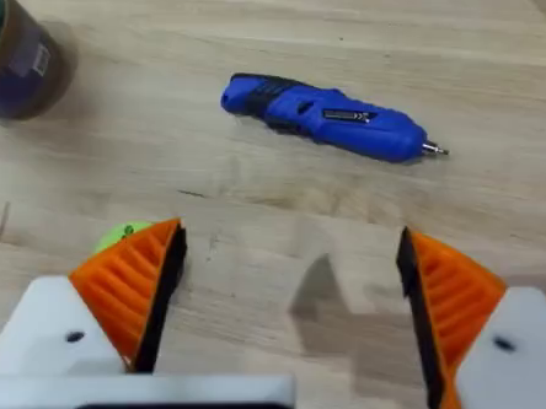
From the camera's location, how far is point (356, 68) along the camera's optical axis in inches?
18.46

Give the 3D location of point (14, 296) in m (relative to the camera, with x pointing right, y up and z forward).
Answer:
(-0.277, -0.099, 0.493)

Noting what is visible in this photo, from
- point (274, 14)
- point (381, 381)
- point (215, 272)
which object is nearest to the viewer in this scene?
point (381, 381)

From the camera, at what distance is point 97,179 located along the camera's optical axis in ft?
1.651

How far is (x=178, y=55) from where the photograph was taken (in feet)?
1.699

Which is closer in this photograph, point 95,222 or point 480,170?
point 480,170

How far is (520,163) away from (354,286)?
0.635 feet

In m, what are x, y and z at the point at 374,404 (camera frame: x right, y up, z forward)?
(0.090, -0.177, 0.395)

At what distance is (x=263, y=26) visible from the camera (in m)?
0.503

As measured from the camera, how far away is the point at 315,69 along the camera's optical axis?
47.8 cm

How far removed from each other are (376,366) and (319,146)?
0.218 m

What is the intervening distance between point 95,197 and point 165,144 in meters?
0.096

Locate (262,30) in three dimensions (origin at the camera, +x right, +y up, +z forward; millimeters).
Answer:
(-11, 195, 502)

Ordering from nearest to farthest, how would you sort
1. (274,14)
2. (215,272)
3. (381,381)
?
(381,381) → (215,272) → (274,14)

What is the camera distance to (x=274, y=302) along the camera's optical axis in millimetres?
433

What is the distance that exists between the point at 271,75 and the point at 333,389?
324 millimetres

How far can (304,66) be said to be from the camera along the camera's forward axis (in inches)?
18.96

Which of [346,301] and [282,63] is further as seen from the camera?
[282,63]

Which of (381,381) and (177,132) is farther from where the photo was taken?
(177,132)

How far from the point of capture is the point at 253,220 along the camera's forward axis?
0.455 m

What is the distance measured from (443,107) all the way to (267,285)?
0.247 m

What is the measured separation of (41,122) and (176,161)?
18.2 cm

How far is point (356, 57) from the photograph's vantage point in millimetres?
472
